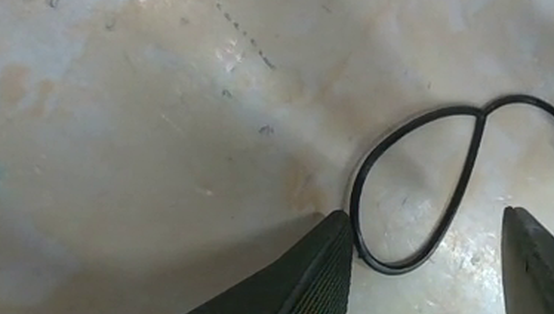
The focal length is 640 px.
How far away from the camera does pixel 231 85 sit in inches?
5.44

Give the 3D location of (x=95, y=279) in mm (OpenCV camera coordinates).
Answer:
(-32, 23, 130)

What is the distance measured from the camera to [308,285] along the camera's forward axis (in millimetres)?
99

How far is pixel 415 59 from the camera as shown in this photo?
160 mm

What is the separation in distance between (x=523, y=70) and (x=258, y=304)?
0.12m

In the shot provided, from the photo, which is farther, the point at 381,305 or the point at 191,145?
the point at 381,305

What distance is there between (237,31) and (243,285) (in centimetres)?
5.8

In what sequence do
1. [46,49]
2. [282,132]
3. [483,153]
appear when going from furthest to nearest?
[483,153], [282,132], [46,49]

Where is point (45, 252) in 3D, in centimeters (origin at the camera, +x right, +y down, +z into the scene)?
(-4.0, 1.7, 12.5)

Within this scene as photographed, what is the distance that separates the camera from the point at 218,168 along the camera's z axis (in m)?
0.14

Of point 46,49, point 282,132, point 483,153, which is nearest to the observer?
point 46,49

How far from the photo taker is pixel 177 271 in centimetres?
13.7

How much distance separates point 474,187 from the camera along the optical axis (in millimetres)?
174

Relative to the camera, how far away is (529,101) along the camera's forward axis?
18.0 cm

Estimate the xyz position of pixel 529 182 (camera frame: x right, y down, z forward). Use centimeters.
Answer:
(7.6, 0.8, 18.5)

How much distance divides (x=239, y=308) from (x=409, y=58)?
91 millimetres

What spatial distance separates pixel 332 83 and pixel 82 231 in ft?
0.20

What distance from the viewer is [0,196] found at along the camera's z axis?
4.77 inches

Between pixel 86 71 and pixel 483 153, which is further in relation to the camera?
pixel 483 153

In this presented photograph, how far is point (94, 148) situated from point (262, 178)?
0.04m

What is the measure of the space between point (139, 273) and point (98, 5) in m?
0.05

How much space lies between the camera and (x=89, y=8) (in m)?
0.12
